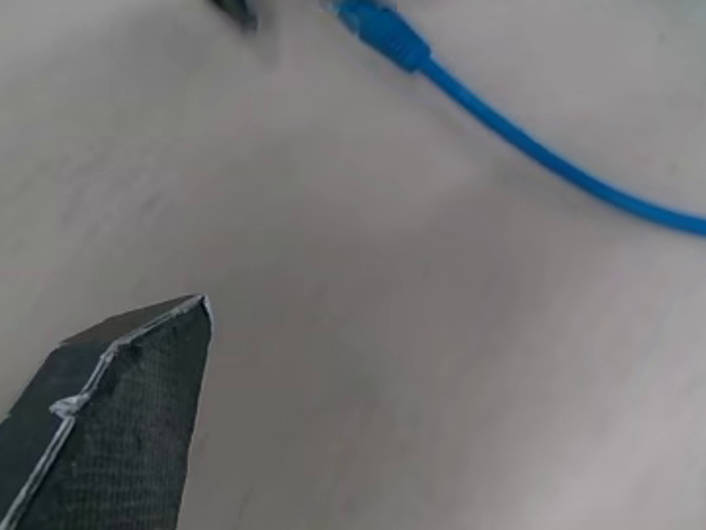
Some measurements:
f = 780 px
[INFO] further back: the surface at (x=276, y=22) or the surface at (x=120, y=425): The surface at (x=276, y=22)
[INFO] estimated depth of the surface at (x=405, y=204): 20 cm
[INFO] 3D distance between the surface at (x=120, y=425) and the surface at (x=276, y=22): 17 cm
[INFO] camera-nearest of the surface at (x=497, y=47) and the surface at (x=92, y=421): The surface at (x=92, y=421)
